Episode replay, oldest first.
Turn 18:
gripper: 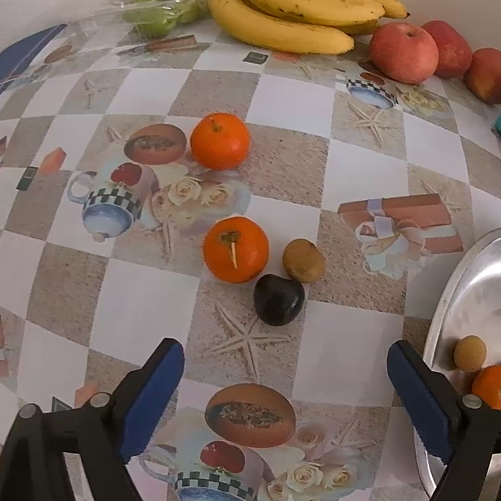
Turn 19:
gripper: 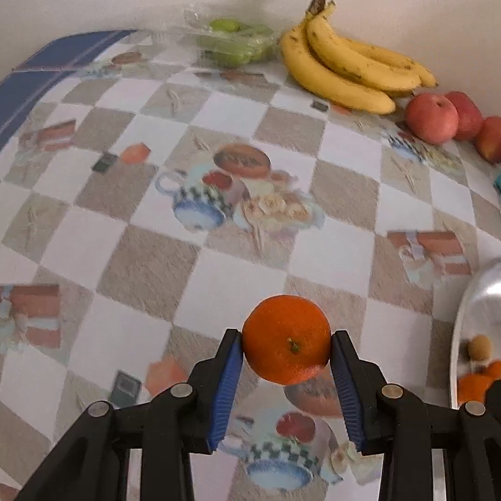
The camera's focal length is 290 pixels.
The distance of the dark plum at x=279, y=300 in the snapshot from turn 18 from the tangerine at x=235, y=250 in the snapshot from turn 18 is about 34 millimetres.
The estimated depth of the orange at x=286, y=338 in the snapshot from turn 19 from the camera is 108 millimetres.
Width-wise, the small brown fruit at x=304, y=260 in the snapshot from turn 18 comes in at 25 millimetres.
